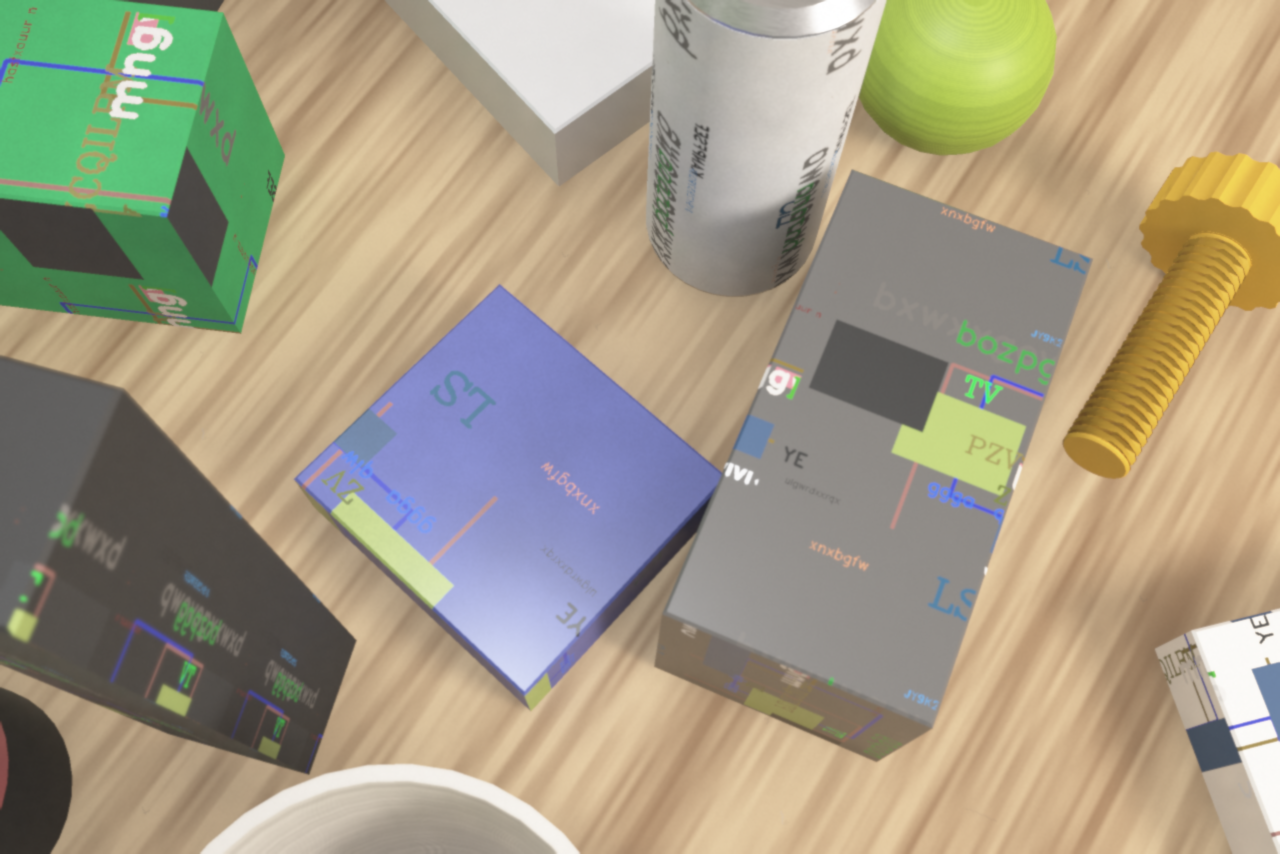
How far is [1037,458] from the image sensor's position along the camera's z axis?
1.273ft

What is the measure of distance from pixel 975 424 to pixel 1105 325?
110 millimetres

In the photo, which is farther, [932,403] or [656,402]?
[656,402]

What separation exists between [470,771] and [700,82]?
188 millimetres

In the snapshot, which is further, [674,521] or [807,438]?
[674,521]

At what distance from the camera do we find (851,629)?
300 mm

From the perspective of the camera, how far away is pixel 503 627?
0.340m

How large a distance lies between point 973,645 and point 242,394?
8.76 inches

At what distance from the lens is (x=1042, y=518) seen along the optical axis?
15.03 inches

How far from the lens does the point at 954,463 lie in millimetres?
314

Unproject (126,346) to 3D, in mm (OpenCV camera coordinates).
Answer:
(-153, -24, 395)

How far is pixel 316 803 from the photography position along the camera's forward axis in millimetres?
250

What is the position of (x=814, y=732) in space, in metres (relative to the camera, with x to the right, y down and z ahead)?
(0.047, 0.082, 0.354)

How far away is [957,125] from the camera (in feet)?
1.270

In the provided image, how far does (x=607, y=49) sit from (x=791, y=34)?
127 millimetres

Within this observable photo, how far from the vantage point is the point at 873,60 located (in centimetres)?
39.0

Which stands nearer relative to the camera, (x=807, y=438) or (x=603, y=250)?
(x=807, y=438)
